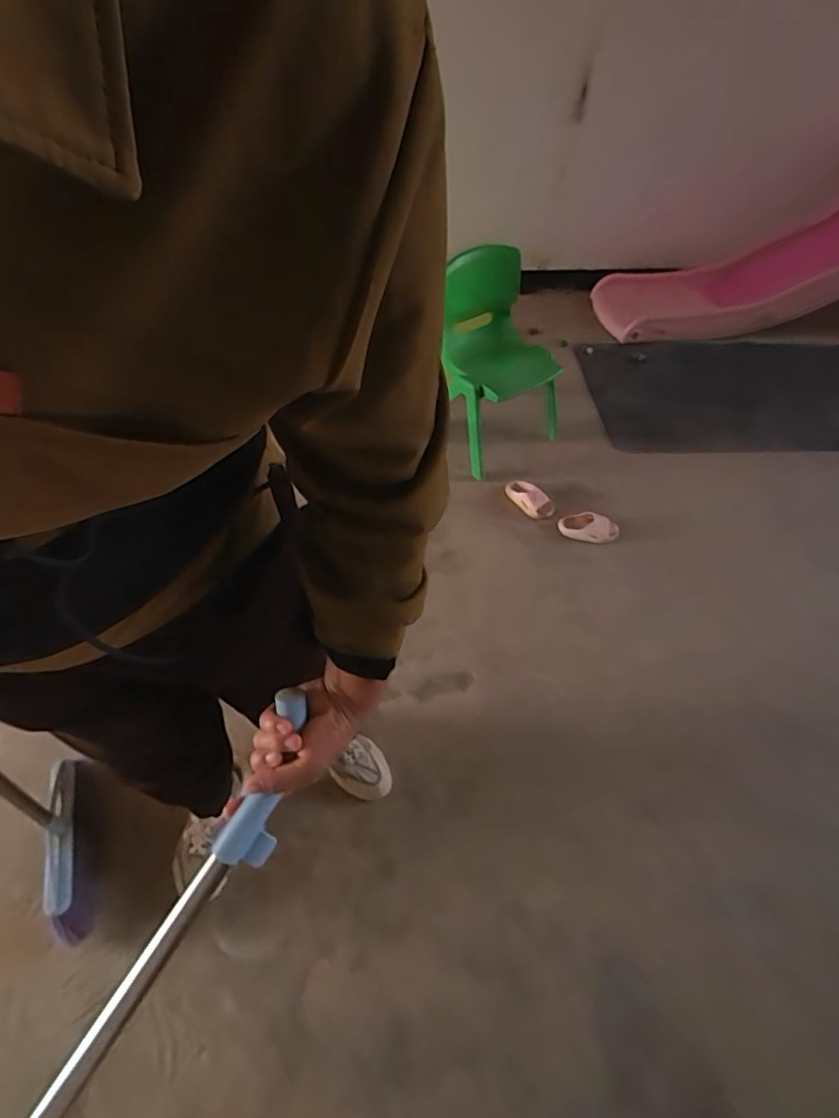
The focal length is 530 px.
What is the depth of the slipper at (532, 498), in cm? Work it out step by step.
Opposite edges: (510, 482), (550, 517)
Actual size parallel to the image plane ≈ 15.6 cm
Size in the image = √((550 − 510)² + (517 − 482)²) = 53 px
Distance = focal length × actual size ÷ size in the image = 530 × 15.6 ÷ 53 = 156.0 cm
